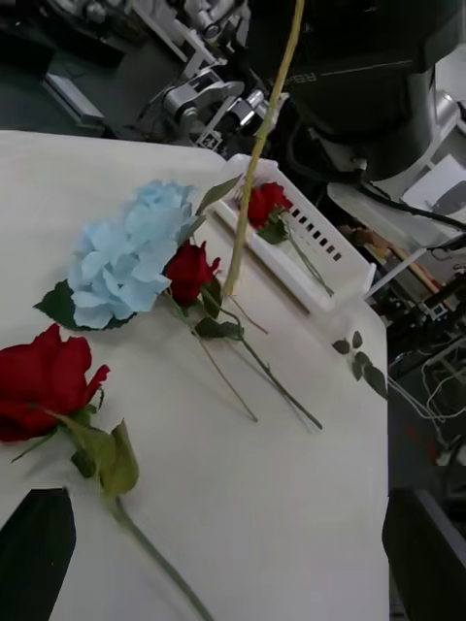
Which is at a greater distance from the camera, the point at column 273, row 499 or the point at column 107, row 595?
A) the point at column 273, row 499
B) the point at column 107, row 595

A) the point at column 273, row 499

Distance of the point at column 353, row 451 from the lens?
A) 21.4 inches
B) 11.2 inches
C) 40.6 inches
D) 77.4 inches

A) 21.4 inches

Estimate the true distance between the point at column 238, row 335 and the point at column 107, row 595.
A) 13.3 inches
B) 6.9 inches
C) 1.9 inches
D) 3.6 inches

A) 13.3 inches

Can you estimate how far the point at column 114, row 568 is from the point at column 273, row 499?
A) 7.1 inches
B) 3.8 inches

A) 7.1 inches

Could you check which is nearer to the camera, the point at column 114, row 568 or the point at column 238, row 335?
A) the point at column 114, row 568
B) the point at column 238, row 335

A) the point at column 114, row 568

